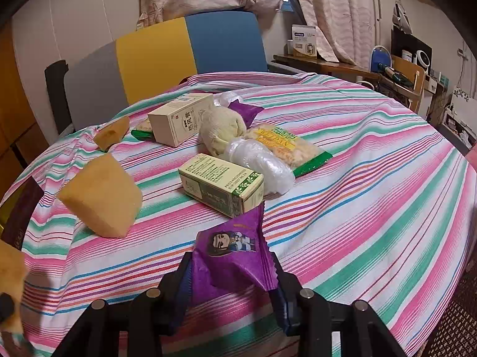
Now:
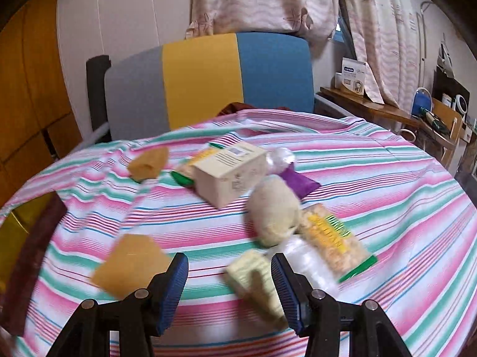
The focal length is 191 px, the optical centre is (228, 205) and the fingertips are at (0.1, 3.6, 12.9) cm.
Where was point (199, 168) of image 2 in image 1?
[153, 114]
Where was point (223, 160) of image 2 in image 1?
[174, 105]
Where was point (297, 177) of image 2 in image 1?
[241, 106]
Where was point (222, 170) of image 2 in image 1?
[173, 110]
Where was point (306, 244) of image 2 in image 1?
[251, 140]
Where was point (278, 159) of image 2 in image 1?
[225, 102]
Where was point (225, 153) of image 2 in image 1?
[176, 102]
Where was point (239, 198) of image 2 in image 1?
[192, 136]
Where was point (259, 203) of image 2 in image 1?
[205, 125]
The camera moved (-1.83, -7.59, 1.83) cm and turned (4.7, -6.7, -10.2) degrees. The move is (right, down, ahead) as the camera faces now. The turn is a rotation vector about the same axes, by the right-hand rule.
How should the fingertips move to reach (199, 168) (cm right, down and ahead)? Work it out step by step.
Match in image 1: (153, 114)
Lens distortion: too large to triangulate
Depth: about 23.2 cm
Right of the camera: about -3.6 cm
Down from the camera: about -4.7 cm
From the fingertips = (right, down, depth) - fingertips = (-3.6, -4.7, 23.2) - (0.1, 3.6, 12.9) = (-3.7, -8.3, 10.3) cm
Would the fingertips close on that exact spot? no
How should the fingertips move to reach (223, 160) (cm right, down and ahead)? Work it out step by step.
Match in image 1: (174, 105)
Lens distortion: too large to triangulate
Depth: about 24.2 cm
Right of the camera = (x - centre x) * depth / focal length = (223 - 228) * 24.2 / 191 = -0.6 cm
Down from the camera = (y - centre y) * depth / focal length = (160 - 205) * 24.2 / 191 = -5.7 cm
From the fingertips = (right, down, depth) - fingertips = (-0.6, -5.7, 24.2) - (0.1, 3.6, 12.9) = (-0.7, -9.3, 11.3) cm
Would the fingertips close on that exact spot? no
